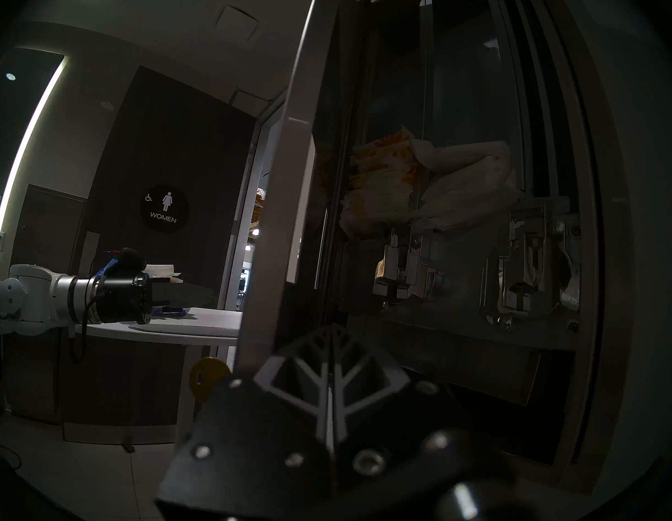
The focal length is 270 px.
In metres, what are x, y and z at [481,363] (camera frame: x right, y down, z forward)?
(0.121, 0.085, 0.214)

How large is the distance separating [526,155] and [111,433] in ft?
7.271

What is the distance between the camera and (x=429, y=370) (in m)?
0.247

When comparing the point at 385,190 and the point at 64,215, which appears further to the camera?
the point at 64,215

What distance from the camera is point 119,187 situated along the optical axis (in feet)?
4.644

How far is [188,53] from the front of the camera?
1.569 meters

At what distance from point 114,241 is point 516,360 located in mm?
1884

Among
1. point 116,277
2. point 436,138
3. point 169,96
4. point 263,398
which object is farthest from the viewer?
point 169,96

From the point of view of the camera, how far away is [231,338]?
1.943 feet

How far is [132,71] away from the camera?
145.1 centimetres

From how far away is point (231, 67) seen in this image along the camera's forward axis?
170.5 cm

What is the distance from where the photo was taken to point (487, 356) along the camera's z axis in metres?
0.211

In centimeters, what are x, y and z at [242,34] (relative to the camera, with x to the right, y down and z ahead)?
(-59.6, -145.4, 149.5)

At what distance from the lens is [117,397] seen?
1.378 m

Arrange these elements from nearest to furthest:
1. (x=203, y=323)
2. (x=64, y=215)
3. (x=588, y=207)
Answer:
(x=588, y=207), (x=203, y=323), (x=64, y=215)

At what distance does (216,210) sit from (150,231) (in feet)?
1.480

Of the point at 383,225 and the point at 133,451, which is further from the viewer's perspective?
the point at 133,451

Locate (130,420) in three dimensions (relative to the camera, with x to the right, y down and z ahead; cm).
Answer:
(-127.5, 100.6, 141.6)

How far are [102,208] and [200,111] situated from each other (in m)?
0.926

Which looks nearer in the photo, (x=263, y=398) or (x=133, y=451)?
(x=263, y=398)

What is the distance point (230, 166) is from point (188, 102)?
1.707ft

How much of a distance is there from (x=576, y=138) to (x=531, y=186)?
0.184ft

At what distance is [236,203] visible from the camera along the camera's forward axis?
6.275 feet
